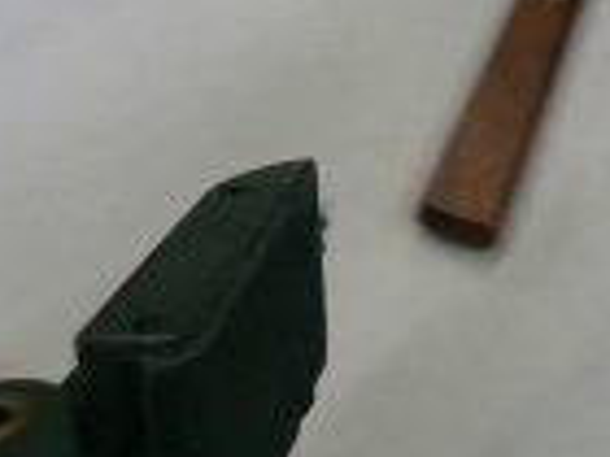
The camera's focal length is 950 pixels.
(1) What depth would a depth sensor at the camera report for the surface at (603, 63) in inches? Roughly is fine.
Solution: I'd estimate 8 inches.
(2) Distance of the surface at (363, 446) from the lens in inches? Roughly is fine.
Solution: Roughly 7 inches from the viewpoint.
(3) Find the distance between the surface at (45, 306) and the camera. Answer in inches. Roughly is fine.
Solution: I'd say 7 inches.
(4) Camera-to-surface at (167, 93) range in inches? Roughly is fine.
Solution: Close to 8 inches.
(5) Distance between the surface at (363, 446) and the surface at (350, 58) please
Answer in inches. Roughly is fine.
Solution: approx 3 inches
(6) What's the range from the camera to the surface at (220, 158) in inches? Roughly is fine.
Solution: That's 8 inches.
